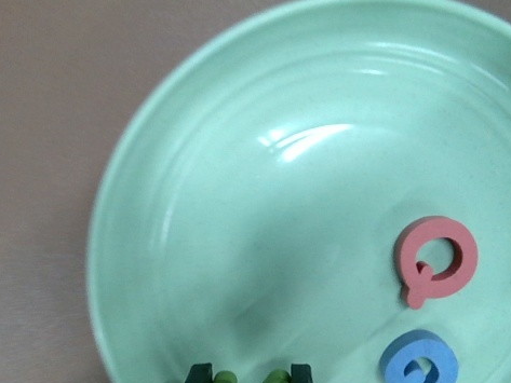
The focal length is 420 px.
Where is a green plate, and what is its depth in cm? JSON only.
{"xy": [346, 117], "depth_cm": 16.0}
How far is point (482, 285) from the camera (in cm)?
17.6
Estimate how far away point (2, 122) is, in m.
0.159
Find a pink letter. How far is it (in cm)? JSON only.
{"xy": [422, 284], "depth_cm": 16.9}
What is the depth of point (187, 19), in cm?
15.5
